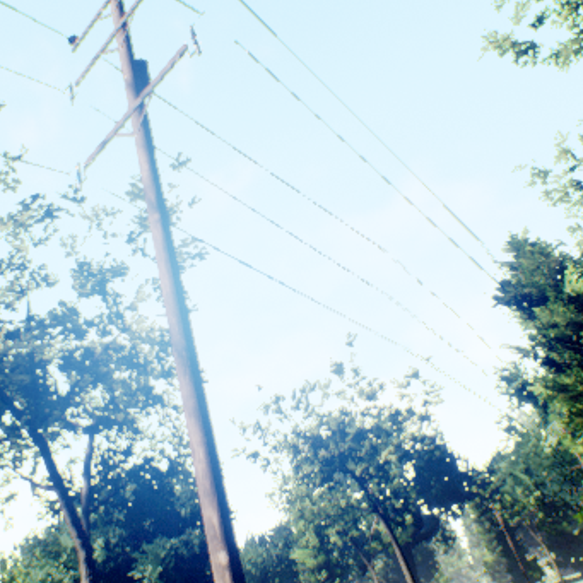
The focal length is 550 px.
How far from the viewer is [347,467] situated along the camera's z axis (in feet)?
150

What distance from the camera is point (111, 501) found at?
23753 millimetres

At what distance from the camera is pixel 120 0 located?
24.4 ft

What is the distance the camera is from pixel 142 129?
237 inches

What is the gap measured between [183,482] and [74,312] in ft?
159

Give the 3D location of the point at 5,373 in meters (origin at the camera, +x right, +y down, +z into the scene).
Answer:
(-10.42, 2.92, 19.34)

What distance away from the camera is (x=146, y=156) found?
580 centimetres

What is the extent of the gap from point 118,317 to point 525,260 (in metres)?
18.0

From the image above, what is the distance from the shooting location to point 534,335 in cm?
2481

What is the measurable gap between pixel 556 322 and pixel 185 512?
161 ft

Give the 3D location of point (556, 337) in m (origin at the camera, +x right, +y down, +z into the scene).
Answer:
(11.26, 1.89, 24.38)

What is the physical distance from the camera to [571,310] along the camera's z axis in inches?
921

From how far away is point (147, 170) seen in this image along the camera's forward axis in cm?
569

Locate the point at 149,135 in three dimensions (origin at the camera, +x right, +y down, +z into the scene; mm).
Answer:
(-1620, -1766, 5994)

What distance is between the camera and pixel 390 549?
230ft
